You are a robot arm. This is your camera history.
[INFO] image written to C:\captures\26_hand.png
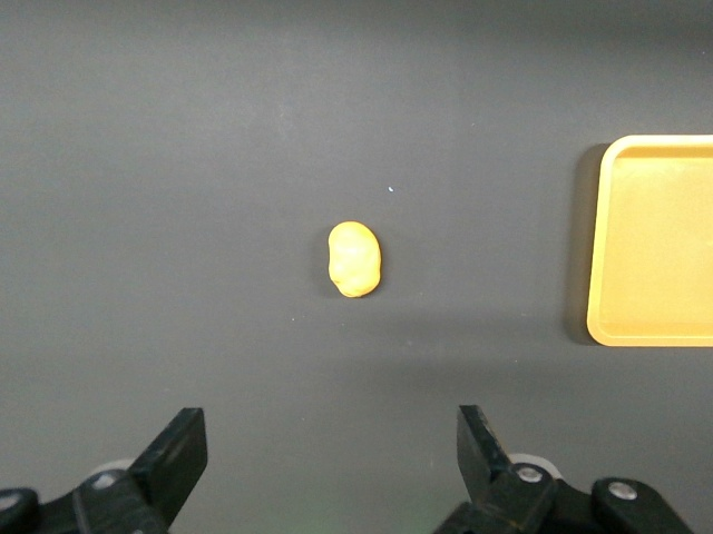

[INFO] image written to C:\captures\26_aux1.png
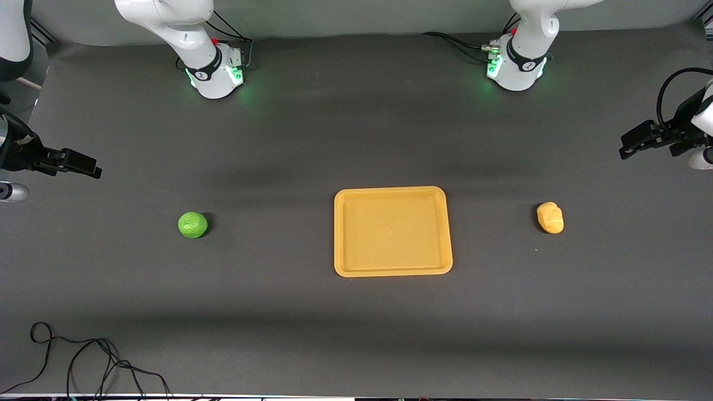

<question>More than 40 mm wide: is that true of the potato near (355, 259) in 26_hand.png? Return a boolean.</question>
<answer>True</answer>
